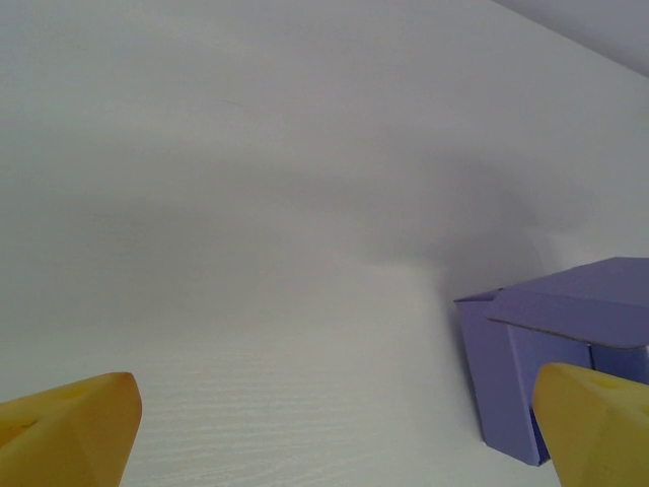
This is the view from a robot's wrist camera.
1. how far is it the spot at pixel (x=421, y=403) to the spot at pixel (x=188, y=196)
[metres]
0.203 metres
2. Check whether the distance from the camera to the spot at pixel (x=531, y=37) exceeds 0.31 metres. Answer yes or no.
yes
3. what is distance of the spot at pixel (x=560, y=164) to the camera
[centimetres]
45.4 centimetres
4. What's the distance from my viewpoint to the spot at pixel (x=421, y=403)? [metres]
0.267 metres
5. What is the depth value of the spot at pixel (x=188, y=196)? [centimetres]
24.0 centimetres
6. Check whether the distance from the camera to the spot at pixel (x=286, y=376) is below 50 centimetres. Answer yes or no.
yes
